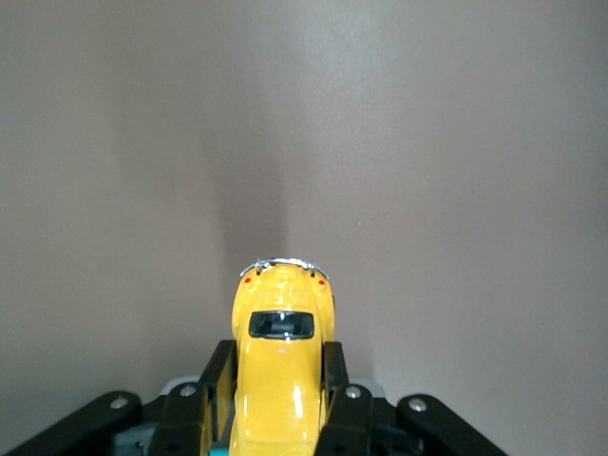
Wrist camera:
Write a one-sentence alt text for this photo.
A yellow toy car is held between black gripper jaws against a plain grey surface.
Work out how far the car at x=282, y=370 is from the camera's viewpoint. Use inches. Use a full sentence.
Seen from the camera, the car at x=282, y=370 lies at a depth of 5.8 inches.
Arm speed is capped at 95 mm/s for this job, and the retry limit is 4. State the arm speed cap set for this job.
95 mm/s
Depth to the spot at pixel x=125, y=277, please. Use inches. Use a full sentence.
The spot at pixel x=125, y=277 lies at roughly 11.5 inches from the camera.
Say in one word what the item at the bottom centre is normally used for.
Play
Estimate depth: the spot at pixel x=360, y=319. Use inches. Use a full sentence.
The camera depth at the spot at pixel x=360, y=319 is 11.5 inches.
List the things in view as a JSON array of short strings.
["yellow toy car", "black gripper jaws", "screws", "plain grey surface"]
